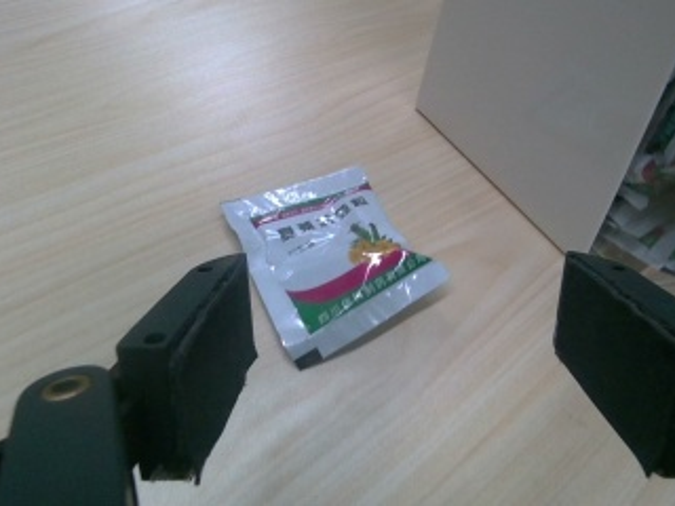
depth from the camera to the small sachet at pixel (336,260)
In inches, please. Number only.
7.4
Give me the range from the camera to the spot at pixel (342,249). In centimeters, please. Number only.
19.2
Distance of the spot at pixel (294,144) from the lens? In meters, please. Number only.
0.230
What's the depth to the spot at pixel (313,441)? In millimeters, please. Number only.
156
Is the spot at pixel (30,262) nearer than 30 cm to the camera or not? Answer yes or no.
Yes.
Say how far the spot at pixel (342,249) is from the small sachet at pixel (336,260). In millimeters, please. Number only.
6
